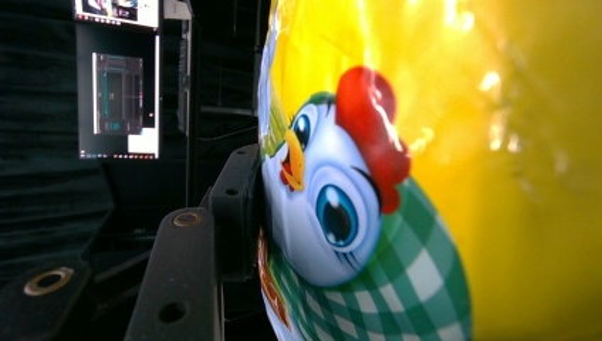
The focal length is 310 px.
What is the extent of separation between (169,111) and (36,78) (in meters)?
0.854

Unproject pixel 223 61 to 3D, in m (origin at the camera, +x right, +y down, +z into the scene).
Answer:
(-0.514, -0.723, 2.048)

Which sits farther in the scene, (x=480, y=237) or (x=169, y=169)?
(x=169, y=169)

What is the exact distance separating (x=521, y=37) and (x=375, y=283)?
4.5 centimetres

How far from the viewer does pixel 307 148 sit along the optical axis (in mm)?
67

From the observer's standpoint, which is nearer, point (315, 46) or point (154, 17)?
point (315, 46)

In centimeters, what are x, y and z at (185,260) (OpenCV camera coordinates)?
(-2.3, 1.8, 6.2)

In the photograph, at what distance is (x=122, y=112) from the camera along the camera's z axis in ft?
5.352

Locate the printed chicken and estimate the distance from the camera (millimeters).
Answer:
[341,206], 61 millimeters

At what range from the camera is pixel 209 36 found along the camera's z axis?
1185 mm

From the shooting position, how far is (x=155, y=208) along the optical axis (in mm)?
1846

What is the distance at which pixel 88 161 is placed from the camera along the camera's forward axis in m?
1.629

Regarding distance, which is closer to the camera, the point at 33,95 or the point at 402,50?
the point at 402,50

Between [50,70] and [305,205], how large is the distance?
2.418 m

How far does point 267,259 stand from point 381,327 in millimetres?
43

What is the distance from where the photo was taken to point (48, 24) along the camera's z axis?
1.813 meters

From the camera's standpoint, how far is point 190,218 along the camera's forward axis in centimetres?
7.6

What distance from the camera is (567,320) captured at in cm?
4.5
